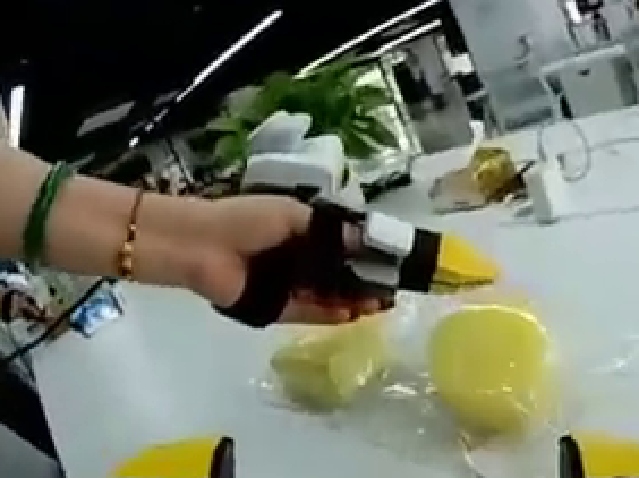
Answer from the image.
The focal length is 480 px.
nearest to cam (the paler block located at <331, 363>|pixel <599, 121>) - The paler block located at <331, 363>
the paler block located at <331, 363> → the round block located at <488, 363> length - 13.3cm
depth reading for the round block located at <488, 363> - 26.5cm
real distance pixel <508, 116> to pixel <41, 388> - 340.6cm
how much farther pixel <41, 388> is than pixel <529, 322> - 56.2cm
